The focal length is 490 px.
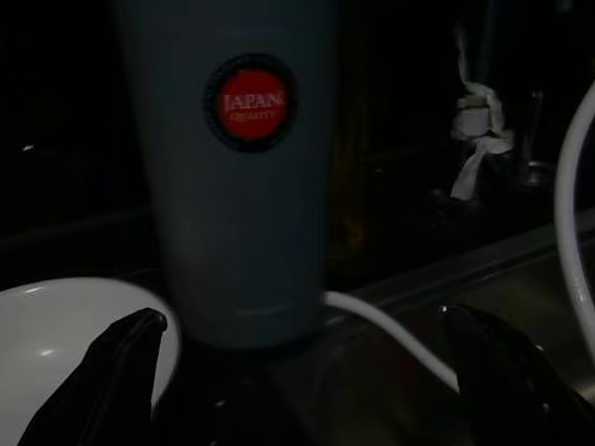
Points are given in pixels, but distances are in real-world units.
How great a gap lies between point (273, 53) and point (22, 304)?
206mm

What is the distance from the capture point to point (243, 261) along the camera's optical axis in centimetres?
28.3

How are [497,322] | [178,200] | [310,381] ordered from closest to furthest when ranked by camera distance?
[497,322], [178,200], [310,381]

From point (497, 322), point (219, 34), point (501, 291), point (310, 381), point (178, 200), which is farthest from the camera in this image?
point (501, 291)

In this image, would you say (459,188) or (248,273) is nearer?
(248,273)

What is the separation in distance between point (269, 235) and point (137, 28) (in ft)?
0.416

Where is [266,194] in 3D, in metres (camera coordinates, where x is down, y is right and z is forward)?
(-0.015, -0.017, 0.265)

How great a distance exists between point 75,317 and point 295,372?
0.150 m

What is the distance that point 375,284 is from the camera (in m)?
0.408

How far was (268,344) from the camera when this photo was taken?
0.315 meters

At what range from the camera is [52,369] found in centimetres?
27.3

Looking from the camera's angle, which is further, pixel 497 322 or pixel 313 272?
pixel 313 272

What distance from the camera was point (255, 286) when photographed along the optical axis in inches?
11.56

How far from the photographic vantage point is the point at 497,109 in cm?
43.9

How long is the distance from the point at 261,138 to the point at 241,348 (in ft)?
0.458

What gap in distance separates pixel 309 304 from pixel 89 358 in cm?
24.6

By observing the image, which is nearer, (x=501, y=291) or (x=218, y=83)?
(x=218, y=83)

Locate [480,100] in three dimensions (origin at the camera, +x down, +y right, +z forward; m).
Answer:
(-0.108, 0.160, 0.441)

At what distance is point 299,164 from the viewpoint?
266 mm

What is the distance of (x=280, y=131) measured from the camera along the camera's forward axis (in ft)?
0.816

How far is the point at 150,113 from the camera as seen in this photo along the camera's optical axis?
0.817 ft

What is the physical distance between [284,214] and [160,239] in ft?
0.276

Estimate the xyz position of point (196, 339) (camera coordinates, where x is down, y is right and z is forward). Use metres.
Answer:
(0.077, -0.067, 0.320)
